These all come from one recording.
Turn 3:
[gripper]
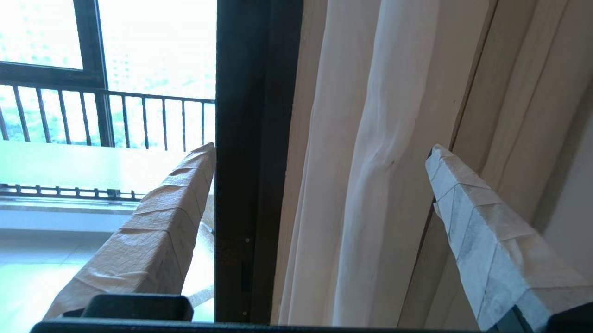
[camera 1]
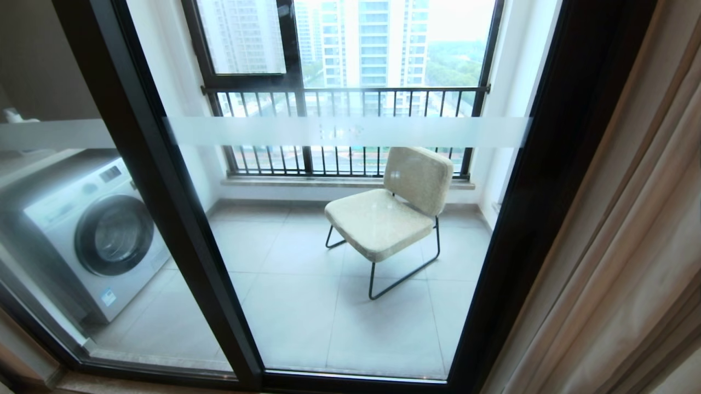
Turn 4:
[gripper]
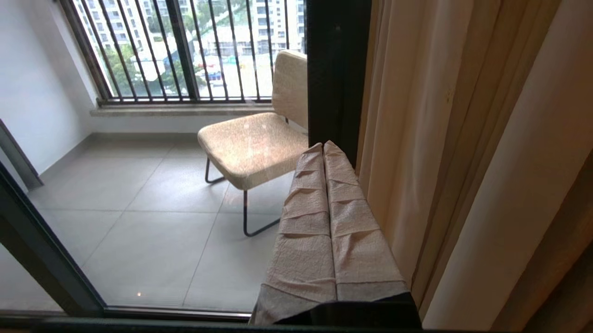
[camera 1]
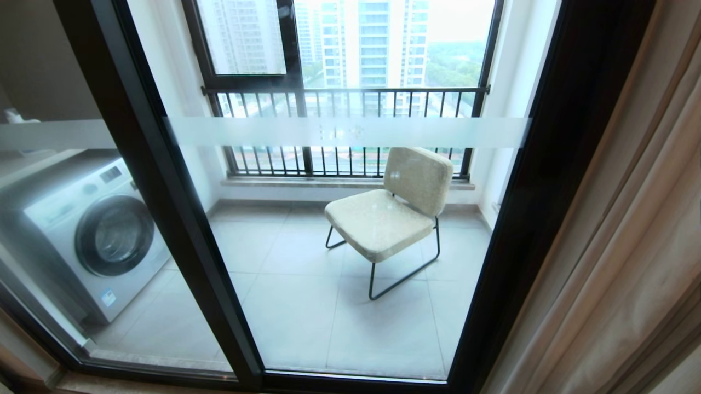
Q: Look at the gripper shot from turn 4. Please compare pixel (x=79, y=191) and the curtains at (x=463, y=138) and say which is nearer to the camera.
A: curtains at (x=463, y=138)
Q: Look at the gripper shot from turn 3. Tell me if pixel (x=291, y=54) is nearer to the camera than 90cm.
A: Yes
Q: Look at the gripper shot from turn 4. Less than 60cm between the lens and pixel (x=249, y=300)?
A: No
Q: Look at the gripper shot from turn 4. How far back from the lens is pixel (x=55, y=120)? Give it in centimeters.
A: 200.2
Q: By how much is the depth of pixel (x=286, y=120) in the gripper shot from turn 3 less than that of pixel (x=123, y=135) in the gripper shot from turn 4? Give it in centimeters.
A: 185.9
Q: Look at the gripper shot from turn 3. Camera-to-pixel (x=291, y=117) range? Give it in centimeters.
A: 44.1
